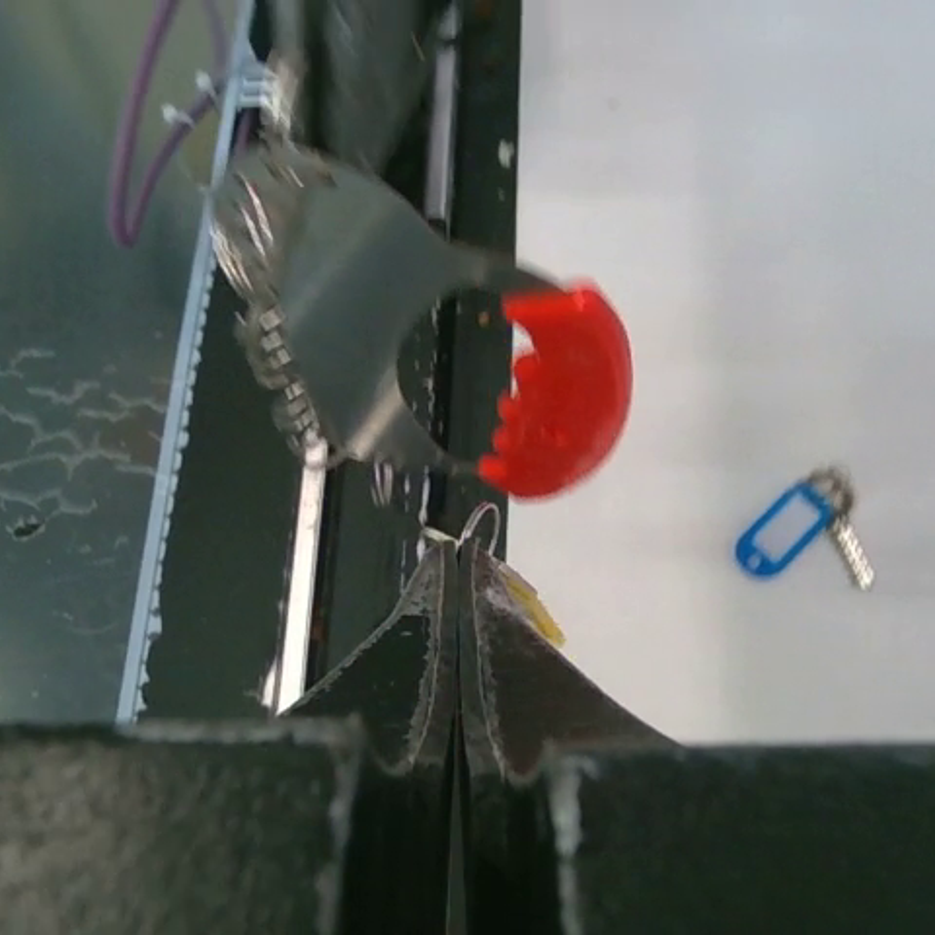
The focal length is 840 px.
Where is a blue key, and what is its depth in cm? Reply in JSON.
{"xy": [795, 517], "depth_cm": 36.5}
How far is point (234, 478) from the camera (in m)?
0.39
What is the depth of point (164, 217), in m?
0.44
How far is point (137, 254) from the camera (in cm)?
43.7
